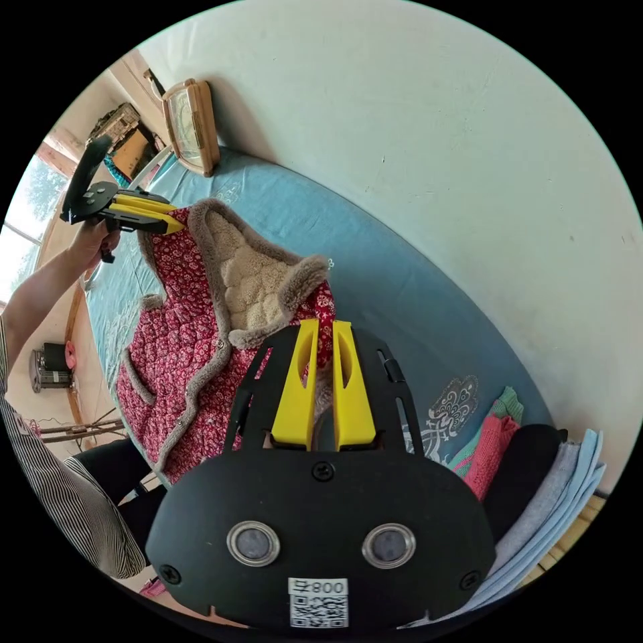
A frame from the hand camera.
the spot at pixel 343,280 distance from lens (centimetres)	35.8
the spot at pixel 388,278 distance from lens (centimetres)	35.2
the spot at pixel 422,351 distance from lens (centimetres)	33.2
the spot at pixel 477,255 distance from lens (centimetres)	24.9
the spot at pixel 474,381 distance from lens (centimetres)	31.5
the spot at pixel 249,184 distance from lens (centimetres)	40.7
